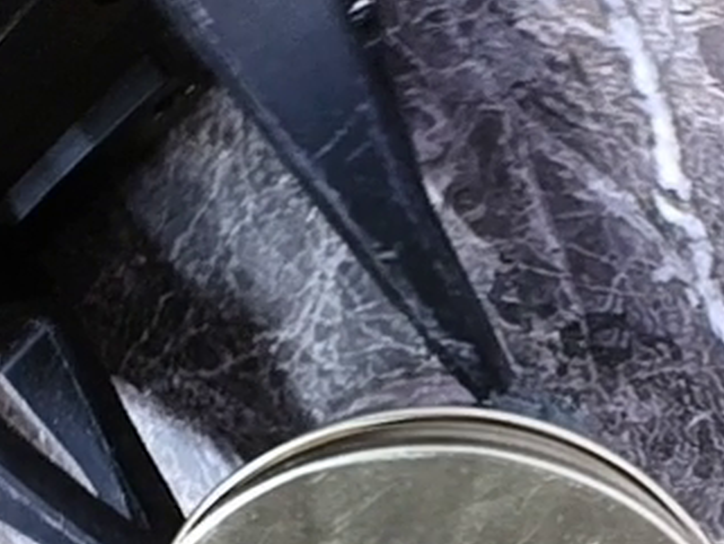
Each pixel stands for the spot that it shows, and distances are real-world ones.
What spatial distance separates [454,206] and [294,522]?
0.266 feet

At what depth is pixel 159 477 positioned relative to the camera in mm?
134

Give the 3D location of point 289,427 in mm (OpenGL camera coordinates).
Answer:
(-15, -31, -152)

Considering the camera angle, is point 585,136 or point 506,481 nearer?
point 506,481

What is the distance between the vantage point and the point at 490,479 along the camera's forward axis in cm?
8.0

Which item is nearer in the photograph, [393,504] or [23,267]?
[393,504]

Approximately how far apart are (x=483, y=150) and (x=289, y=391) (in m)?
0.06

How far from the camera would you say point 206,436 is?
0.508ft

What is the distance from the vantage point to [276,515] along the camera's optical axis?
83mm

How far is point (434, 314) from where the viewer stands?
0.10m

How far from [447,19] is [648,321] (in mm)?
72

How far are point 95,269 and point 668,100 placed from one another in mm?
122

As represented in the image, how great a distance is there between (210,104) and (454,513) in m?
0.10

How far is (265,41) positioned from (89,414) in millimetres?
82

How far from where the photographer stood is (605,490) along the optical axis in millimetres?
79

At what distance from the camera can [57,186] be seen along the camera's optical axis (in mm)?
138

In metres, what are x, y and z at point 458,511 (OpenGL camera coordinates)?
(0.010, -0.026, -0.081)

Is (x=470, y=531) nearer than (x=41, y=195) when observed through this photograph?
Yes

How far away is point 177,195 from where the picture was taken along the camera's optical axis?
156mm

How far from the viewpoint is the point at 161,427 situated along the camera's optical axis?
0.16 metres

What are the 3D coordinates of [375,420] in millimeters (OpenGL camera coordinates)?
(2, -18, -92)
